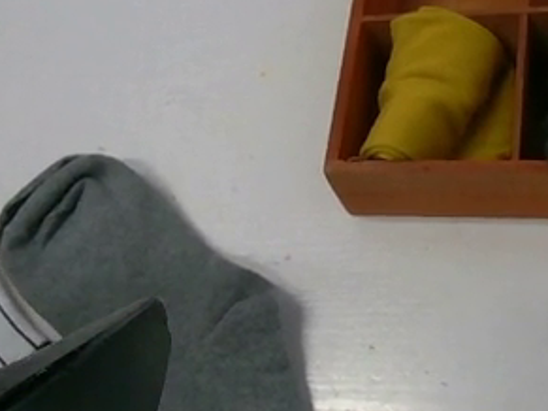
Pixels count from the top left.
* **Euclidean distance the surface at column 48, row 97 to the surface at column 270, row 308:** 22.9 cm.
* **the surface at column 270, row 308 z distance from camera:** 36.1 cm.
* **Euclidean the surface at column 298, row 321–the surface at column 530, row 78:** 16.4 cm.
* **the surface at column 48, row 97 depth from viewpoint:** 50.0 cm.
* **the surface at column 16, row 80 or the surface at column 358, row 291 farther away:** The surface at column 16, row 80.
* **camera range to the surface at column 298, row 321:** 37.0 cm.
